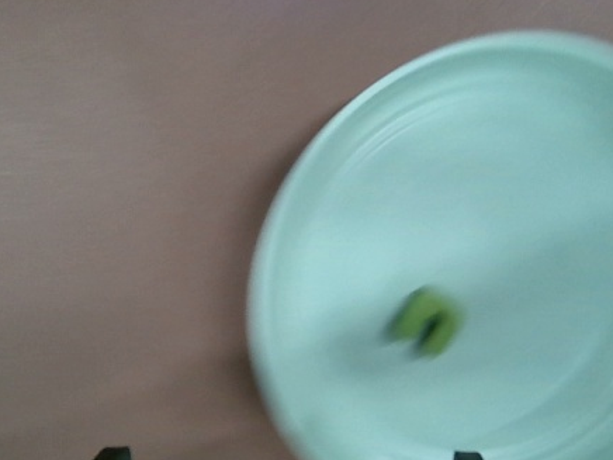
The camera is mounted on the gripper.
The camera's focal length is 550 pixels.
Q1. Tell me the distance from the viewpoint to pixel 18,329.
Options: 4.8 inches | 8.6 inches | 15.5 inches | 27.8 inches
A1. 8.6 inches

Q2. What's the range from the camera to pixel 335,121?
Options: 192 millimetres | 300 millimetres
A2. 192 millimetres

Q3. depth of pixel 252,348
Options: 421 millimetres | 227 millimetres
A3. 227 millimetres

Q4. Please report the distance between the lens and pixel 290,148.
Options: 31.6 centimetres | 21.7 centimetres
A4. 21.7 centimetres

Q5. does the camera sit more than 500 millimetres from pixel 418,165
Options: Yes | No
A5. No

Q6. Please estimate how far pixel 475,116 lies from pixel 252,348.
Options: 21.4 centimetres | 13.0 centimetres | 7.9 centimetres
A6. 13.0 centimetres

